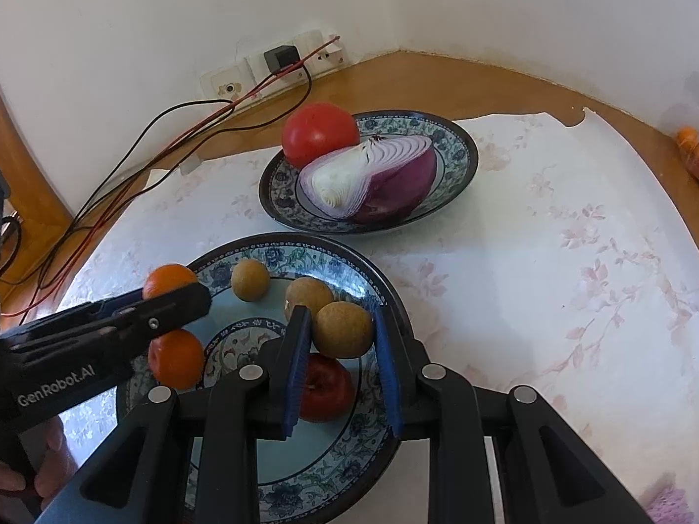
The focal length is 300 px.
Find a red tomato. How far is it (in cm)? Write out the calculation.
Pixel: (320, 128)
Edges: (282, 146), (352, 115)
Apparent span = sqrt((352 - 282)^2 + (146 - 115)^2) = 77 px
Actual span: about 6.3 cm
Distance from the camera = focal length * actual span / apparent span = 300 * 6.3 / 77 = 24.5 cm
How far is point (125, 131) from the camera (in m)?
0.394
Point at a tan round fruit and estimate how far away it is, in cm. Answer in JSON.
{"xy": [342, 324], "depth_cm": 10.8}
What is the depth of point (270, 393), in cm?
7.0
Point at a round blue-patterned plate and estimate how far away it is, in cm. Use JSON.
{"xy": [281, 195], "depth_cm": 24.0}
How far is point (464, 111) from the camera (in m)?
0.306
